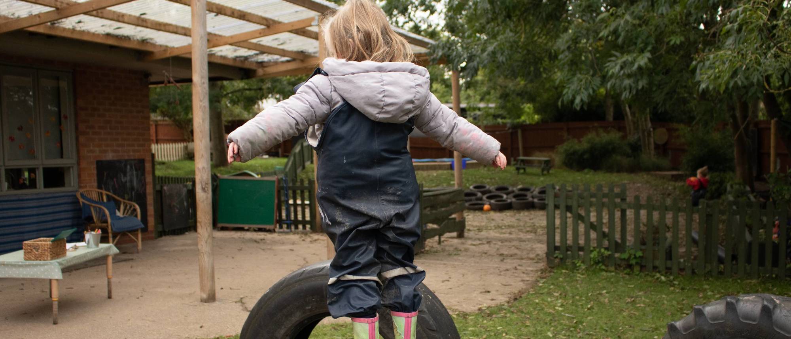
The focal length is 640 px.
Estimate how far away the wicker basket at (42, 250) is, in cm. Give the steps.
Endpoints: (22, 249), (66, 249)
Real size ≈ 38.7 cm
Apparent size = 66 − 22 = 44 px
Depth = focal length × real size ÷ apparent size = 640 × 38.7 ÷ 44 = 562.9 cm
